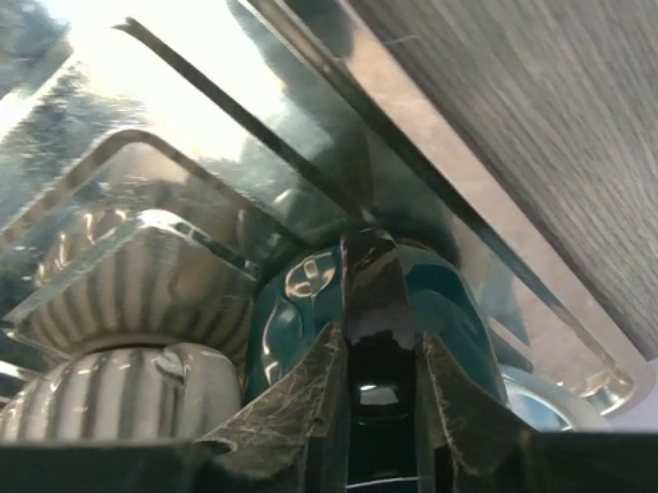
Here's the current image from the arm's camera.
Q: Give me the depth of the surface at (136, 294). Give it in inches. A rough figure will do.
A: About 8 inches
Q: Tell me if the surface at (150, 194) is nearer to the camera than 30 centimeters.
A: Yes
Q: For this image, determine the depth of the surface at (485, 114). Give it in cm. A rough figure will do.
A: About 16 centimeters
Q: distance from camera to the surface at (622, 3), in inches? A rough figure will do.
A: About 6 inches
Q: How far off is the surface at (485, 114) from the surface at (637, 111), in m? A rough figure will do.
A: About 0.05 meters
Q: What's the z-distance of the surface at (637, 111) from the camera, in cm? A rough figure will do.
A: About 17 centimeters
